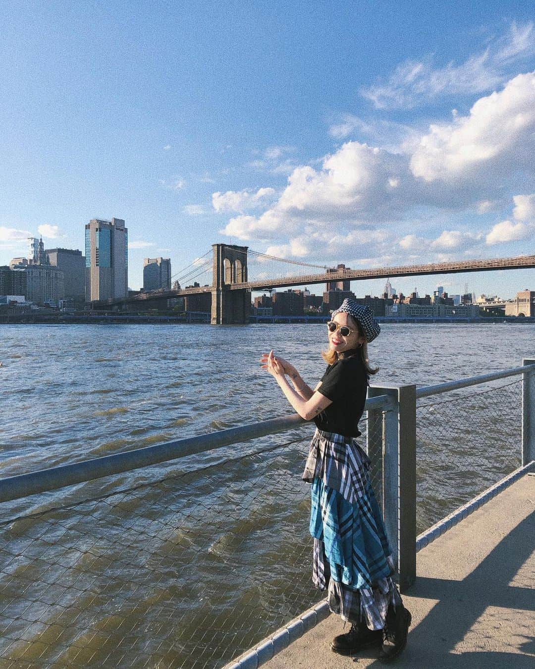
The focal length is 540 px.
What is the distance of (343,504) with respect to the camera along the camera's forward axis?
177 cm

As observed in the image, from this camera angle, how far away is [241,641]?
2818mm

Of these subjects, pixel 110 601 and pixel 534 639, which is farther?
pixel 110 601

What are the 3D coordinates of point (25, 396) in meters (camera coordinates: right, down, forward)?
(-5.71, 1.46, 12.64)

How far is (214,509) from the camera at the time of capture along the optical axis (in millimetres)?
4973

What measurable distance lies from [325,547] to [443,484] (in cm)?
391

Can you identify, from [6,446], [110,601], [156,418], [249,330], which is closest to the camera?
[110,601]

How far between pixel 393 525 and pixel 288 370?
88cm

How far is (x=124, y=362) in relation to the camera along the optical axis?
22062mm

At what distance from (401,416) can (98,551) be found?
10.1ft

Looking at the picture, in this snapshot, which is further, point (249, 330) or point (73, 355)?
point (249, 330)

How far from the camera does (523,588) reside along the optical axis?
2.30m

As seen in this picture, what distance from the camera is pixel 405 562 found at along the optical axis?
2281 mm

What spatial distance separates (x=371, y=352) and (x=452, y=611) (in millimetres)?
25261

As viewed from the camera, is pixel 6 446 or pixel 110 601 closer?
pixel 110 601

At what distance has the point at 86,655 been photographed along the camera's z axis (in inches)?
113

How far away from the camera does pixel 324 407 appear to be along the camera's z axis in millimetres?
1743

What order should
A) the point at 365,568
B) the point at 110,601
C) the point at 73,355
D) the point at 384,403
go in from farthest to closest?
the point at 73,355 → the point at 110,601 → the point at 384,403 → the point at 365,568

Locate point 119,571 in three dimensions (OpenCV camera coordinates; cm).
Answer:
(-106, 170, 385)

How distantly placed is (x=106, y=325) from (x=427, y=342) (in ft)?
176

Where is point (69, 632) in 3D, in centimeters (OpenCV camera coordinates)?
(-115, 173, 311)

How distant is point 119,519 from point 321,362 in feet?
55.7

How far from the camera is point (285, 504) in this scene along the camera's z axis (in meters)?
4.93
